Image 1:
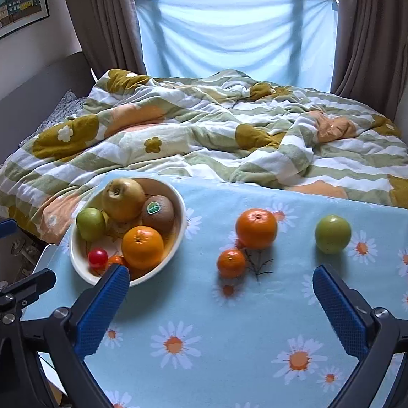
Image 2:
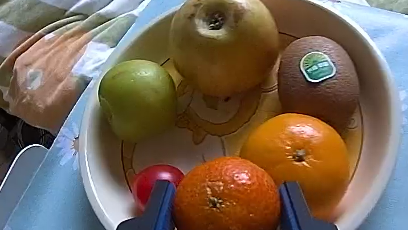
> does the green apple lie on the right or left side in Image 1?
right
